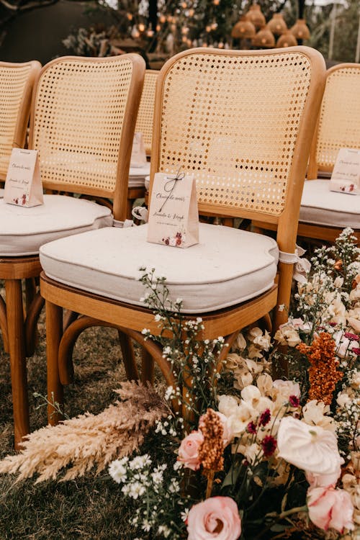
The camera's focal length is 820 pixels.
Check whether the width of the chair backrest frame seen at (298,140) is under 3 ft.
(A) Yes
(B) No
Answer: (A) Yes
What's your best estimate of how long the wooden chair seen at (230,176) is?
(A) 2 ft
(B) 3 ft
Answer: (B) 3 ft
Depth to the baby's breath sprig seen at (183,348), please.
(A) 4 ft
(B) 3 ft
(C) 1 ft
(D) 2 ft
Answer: (A) 4 ft
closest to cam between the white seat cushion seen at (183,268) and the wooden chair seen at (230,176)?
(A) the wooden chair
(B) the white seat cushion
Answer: (B) the white seat cushion
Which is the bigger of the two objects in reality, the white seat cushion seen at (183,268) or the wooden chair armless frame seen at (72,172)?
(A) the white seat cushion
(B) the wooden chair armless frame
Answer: (B) the wooden chair armless frame
